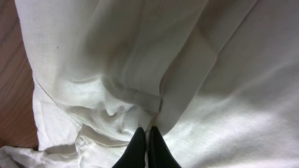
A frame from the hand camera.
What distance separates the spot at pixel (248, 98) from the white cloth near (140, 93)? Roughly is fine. Around 0.05 meters.
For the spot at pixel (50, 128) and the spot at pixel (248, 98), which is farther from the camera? the spot at pixel (50, 128)
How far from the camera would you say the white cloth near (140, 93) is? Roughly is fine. Looks like 0.09 meters.
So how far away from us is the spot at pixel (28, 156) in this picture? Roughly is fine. 0.23 meters.
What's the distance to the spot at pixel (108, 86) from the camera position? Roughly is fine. The camera is 0.09 meters from the spot at pixel (108, 86).
